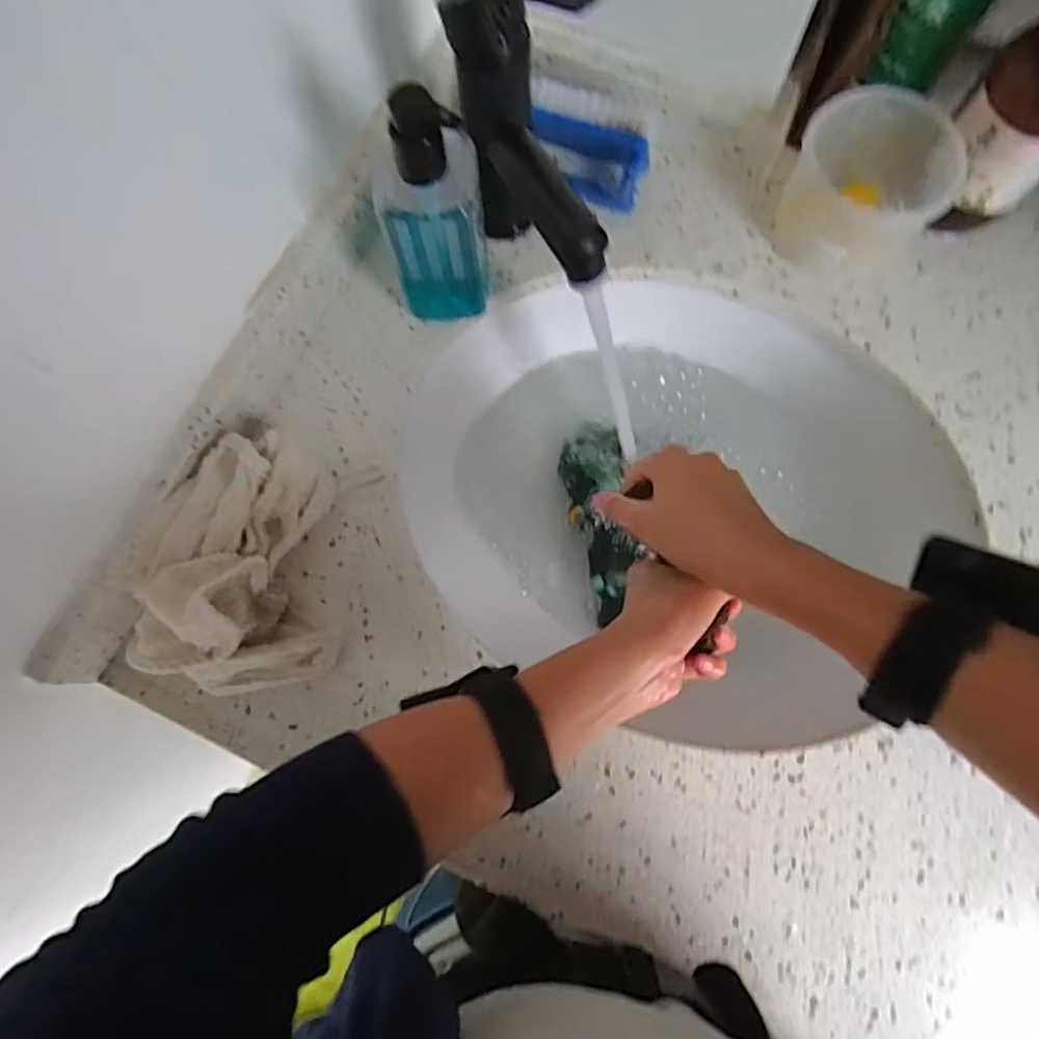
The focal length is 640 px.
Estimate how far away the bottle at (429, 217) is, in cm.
39.1
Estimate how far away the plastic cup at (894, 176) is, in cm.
44.4
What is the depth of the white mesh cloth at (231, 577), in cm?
40.3
